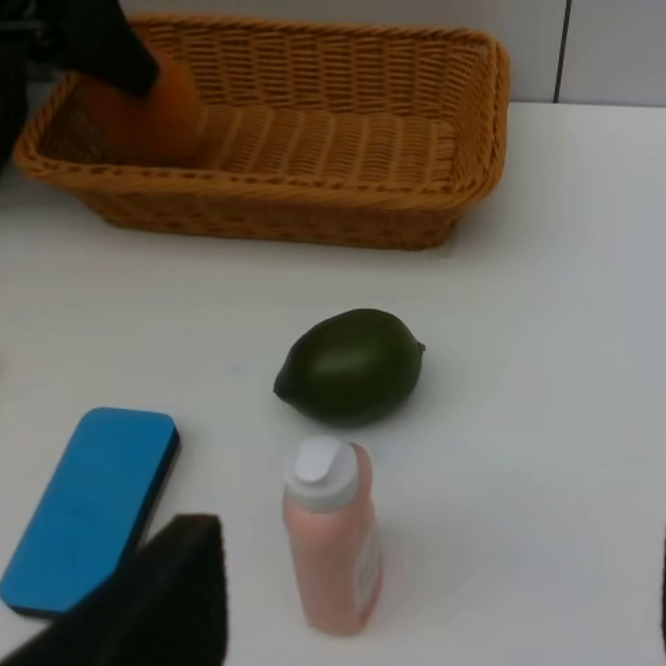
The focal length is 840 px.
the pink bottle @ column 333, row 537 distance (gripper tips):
19.9 centimeters
